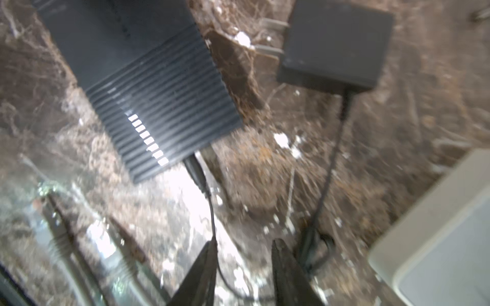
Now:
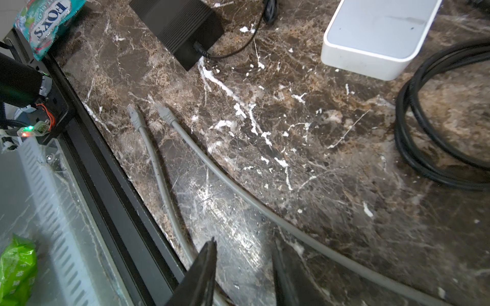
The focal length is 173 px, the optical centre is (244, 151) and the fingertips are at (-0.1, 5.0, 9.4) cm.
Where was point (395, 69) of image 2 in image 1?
out of view
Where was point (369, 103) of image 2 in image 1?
out of view
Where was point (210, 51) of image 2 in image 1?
[212, 154]
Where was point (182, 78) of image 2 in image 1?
[151, 186]
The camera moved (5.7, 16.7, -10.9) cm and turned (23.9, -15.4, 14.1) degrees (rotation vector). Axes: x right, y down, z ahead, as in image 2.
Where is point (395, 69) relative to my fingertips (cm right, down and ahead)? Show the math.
Match in image 1: out of view, so can't triangulate
Depth ≈ 13.4 cm
Right of the camera ≈ 11.7 cm
Down from the camera ≈ -6.0 cm
From the fingertips = (right, down, depth) − fingertips = (11.7, -6.0, 13.4) − (-0.1, 5.0, 9.4) = (11.8, -11.0, 4.0) cm
Would closing now pinch that exact spot? no
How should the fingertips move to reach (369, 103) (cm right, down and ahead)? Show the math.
Match in image 1: out of view, so can't triangulate
Depth ≈ 14.8 cm
Right of the camera ≈ 10.7 cm
Down from the camera ≈ -3.9 cm
From the fingertips = (right, down, depth) − fingertips = (10.7, -3.9, 14.8) − (-0.1, 5.0, 9.4) = (10.8, -8.9, 5.4) cm
Would closing now pinch that exact spot? no
